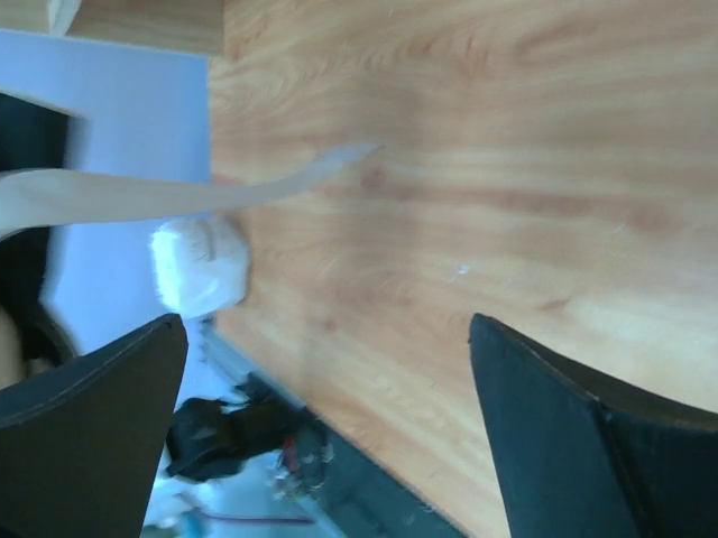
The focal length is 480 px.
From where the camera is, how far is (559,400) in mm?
93

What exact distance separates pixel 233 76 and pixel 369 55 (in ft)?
0.971

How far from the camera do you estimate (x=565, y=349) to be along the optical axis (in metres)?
0.306

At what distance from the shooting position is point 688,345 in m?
0.253

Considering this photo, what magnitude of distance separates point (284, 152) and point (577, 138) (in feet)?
1.150

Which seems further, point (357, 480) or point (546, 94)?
point (357, 480)

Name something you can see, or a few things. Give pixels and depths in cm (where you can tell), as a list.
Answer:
- blurred beige strap (138,196)
- bag (200,266): 62.4 cm

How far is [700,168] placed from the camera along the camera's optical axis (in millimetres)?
240

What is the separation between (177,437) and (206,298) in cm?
19.1

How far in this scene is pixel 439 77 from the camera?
14.21 inches

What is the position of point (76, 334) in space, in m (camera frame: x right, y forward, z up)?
(-0.447, 0.731, -0.104)

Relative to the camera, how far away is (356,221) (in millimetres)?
461

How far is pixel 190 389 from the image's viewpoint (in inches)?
34.35

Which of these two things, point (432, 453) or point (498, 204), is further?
point (432, 453)

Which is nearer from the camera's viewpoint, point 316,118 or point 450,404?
point 450,404

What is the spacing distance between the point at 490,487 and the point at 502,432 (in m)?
0.278

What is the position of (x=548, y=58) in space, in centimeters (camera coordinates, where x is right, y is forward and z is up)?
(11.2, 29.3, 12.6)

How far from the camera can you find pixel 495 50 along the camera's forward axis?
12.62 inches
